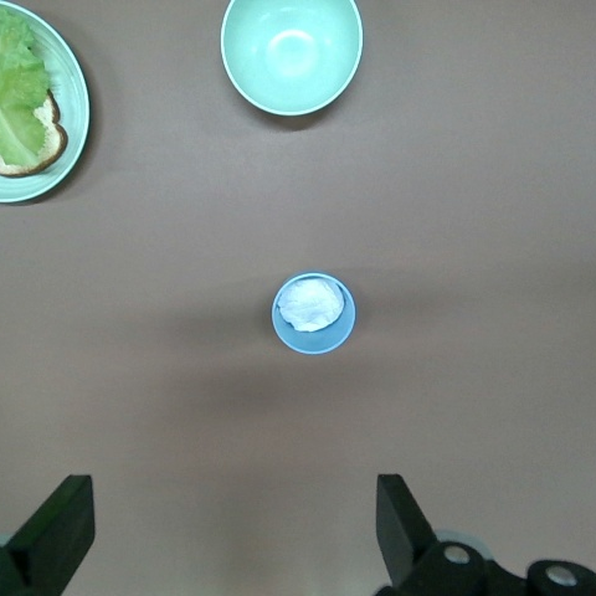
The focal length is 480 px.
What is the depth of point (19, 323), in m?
0.570
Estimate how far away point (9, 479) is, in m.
0.615
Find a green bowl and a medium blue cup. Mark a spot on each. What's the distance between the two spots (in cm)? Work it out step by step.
Green bowl: pixel (292, 52), depth ≈ 49.8 cm
Medium blue cup: pixel (308, 342), depth ≈ 54.7 cm
Difference across the image ≈ 30.5 cm
Depth difference = 54.7 − 49.8 = 4.9 cm
Total distance = √(difference across the image² + depth difference²) = √(30.5² + 4.9²) = 30.9 cm
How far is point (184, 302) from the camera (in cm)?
56.1
